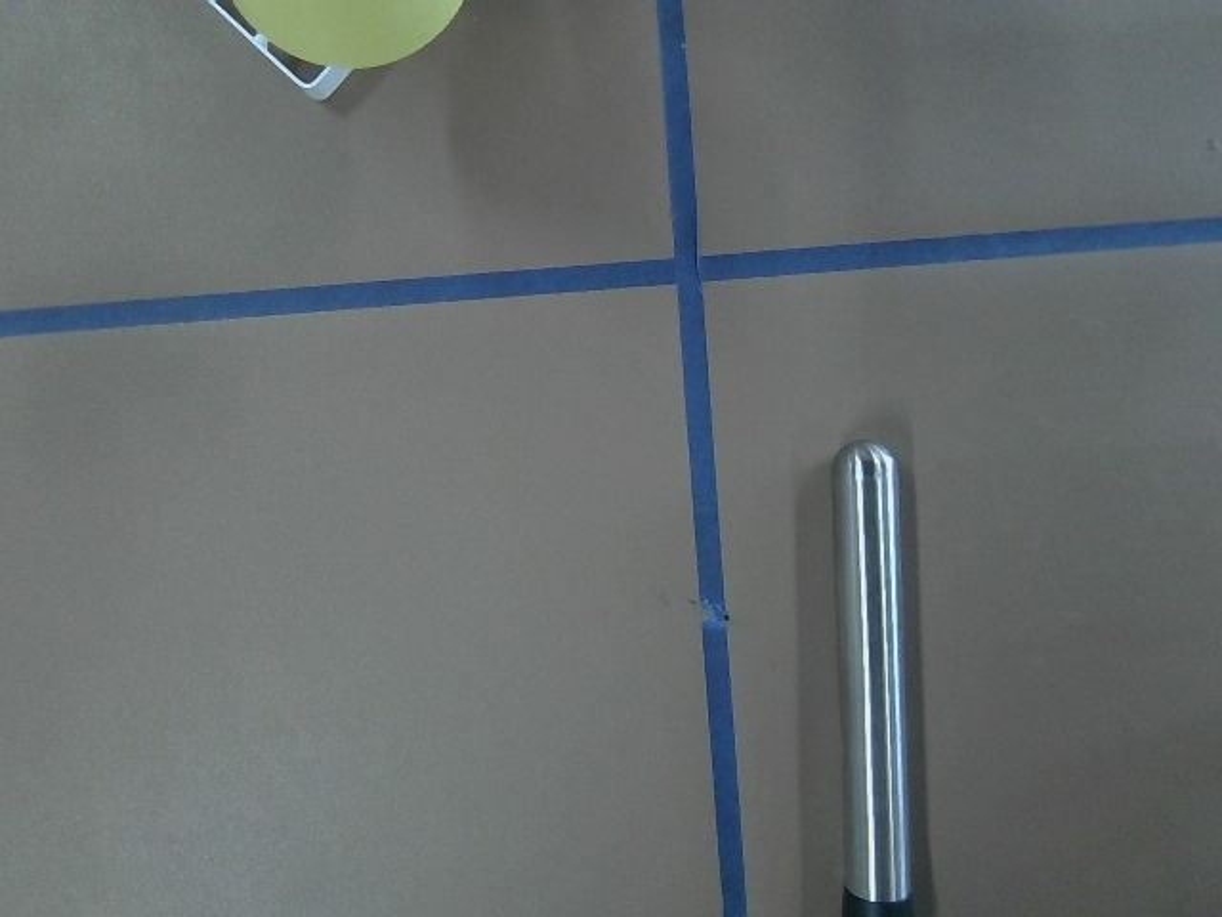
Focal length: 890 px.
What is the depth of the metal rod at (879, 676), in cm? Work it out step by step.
Actual size ≈ 2.3 cm
Endpoints: (840, 678), (903, 676)
Size in pixels = √((903 − 840)² + (678 − 676)²) = 63 px
Depth = focal length × actual size / size in pixels = 890 × 2.3 / 63 = 32.5 cm
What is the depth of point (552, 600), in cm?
35.2
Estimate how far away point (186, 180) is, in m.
0.340
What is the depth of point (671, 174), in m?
0.340
